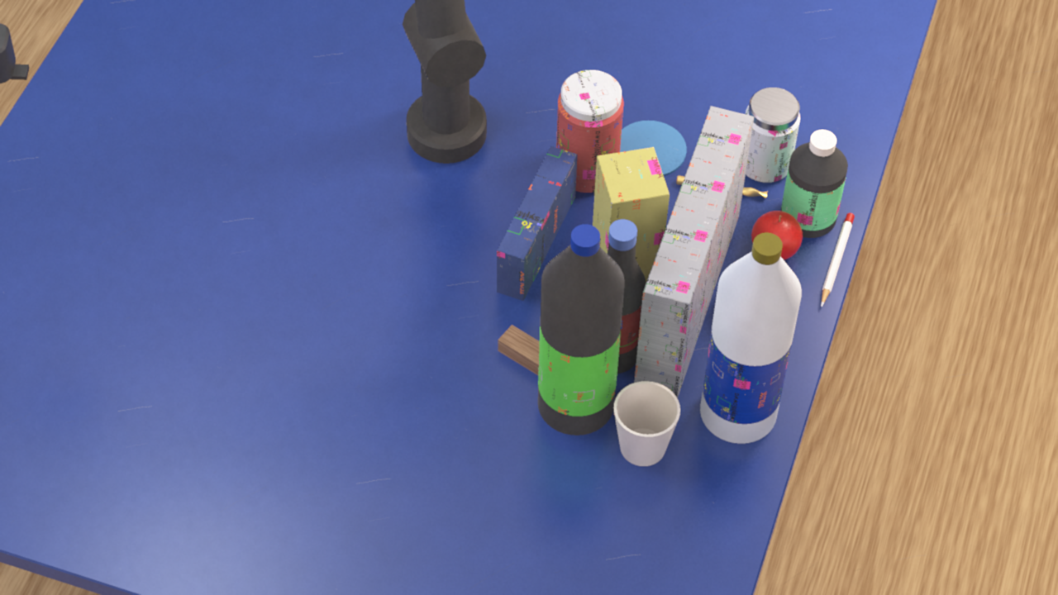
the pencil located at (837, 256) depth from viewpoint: 246 centimeters.
